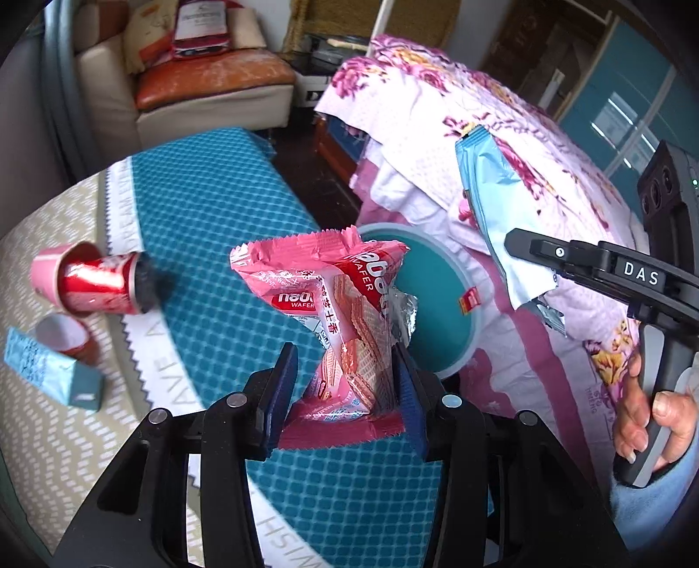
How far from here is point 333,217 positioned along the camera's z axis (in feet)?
3.253

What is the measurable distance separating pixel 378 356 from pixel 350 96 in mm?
703

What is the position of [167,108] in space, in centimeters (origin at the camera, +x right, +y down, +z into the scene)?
(-61.3, -62.3, 64.6)

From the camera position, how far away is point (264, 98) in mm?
840

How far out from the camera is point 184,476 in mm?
53

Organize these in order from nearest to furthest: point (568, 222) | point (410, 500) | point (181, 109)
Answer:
point (410, 500), point (568, 222), point (181, 109)

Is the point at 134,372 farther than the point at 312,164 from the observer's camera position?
No

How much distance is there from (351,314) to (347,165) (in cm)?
78.1

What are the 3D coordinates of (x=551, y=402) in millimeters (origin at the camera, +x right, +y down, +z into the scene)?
(419, 234, 372)

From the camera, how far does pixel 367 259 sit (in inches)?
3.88

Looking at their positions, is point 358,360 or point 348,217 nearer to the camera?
point 358,360

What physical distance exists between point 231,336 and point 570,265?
252mm

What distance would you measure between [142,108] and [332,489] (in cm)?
112.6

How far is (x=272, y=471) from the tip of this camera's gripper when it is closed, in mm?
123

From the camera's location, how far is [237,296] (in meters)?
0.228

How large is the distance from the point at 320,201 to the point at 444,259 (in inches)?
28.85

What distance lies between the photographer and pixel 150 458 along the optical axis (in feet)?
0.145

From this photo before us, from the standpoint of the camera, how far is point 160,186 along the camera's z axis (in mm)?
268

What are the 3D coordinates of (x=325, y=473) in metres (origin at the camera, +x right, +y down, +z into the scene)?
(-0.012, 0.147, 0.171)

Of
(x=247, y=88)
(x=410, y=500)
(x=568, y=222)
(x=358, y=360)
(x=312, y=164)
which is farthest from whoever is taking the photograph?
(x=312, y=164)

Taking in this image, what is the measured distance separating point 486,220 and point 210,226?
256 millimetres

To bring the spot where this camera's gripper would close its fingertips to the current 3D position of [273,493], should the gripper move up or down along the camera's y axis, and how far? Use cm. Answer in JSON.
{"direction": "down", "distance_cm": 12.4}

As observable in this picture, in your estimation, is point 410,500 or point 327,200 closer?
point 410,500

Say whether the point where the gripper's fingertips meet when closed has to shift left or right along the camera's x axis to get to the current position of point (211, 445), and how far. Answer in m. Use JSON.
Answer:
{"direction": "left", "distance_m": 0.033}

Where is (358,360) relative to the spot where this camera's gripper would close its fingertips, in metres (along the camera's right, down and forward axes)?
(0.006, -0.010, -0.044)

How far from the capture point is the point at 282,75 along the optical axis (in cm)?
79.4

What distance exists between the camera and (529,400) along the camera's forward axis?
0.421m
